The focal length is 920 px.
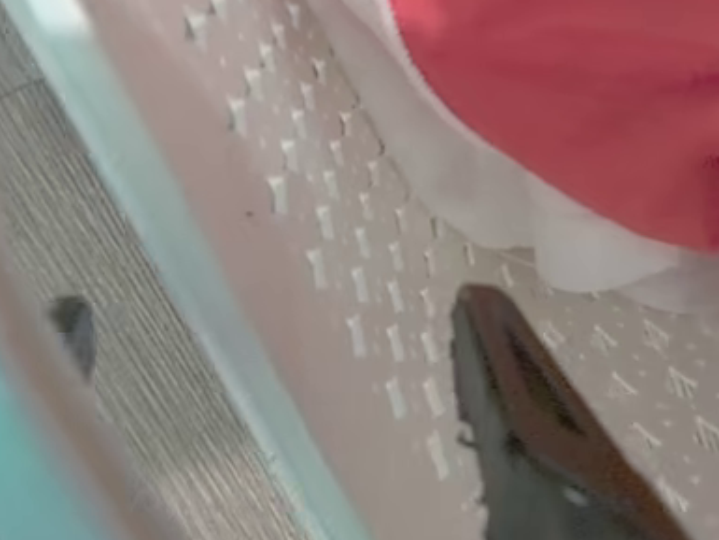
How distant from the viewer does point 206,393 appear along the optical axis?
0.276m

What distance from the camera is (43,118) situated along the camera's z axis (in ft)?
0.768

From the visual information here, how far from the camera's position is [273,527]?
296 millimetres

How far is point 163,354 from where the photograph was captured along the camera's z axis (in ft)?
0.880

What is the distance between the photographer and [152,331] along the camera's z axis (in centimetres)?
26.5

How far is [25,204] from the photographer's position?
0.245 meters

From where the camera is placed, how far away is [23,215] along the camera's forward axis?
0.246 m
